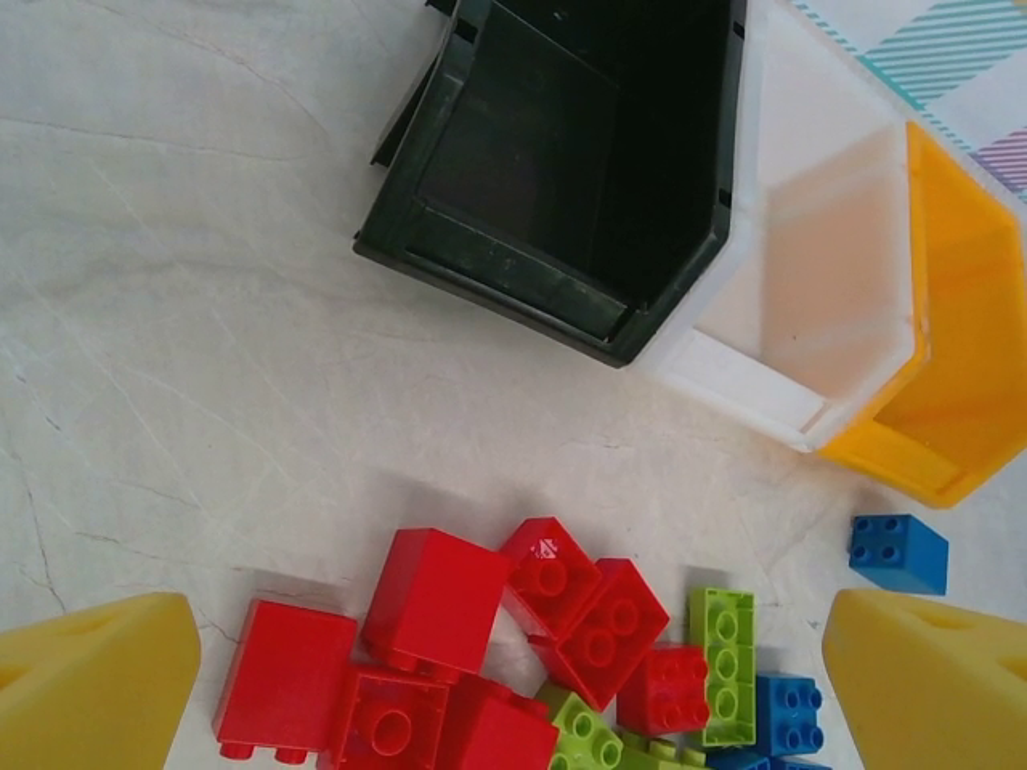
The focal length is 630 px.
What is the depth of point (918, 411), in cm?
38.7
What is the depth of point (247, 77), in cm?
23.6
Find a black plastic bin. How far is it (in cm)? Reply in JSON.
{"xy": [557, 151], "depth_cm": 30.4}
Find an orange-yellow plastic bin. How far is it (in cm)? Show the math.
Position in the image: (947, 424)
Endpoints: (910, 494), (992, 196)
Apparent span = sqrt((992 - 910)^2 + (494 - 196)^2) = 309 px
Actual span ≈ 18.6 cm
Depth = focal length * actual span / apparent span = 630 * 18.6 / 309 = 37.9 cm
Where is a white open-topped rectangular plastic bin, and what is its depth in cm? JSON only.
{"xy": [796, 329], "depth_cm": 34.1}
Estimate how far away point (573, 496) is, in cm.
26.9
